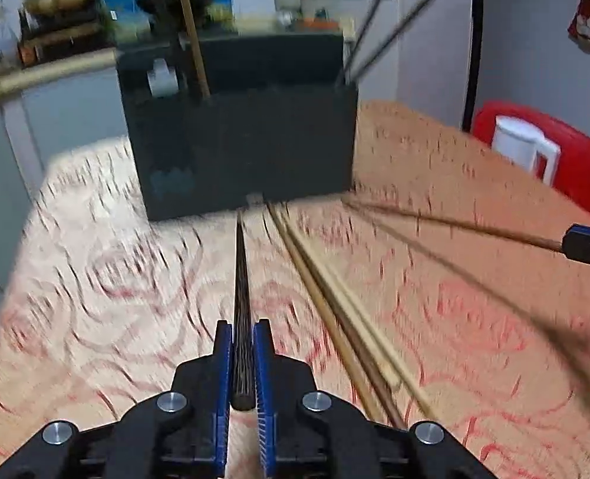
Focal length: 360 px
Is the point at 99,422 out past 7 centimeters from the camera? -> Yes.
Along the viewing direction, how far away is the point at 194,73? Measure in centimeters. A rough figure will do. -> Approx. 26 centimeters.
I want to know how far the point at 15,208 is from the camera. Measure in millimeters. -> Approx. 880 millimeters.
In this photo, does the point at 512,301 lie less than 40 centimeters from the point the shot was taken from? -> Yes.
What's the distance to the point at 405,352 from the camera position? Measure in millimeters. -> Approx. 221 millimeters.
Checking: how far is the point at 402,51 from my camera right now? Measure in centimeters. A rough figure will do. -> Approx. 94 centimeters.
